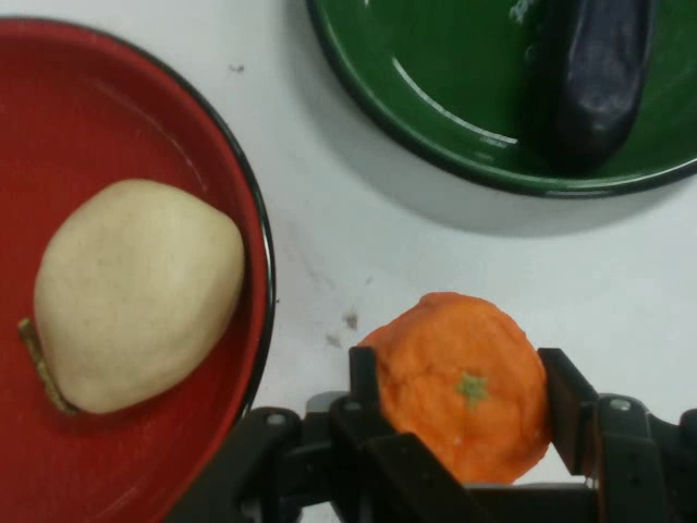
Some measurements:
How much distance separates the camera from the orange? approx. 15.9 cm
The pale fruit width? approx. 6.7 cm
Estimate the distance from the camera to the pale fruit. approx. 22.6 cm
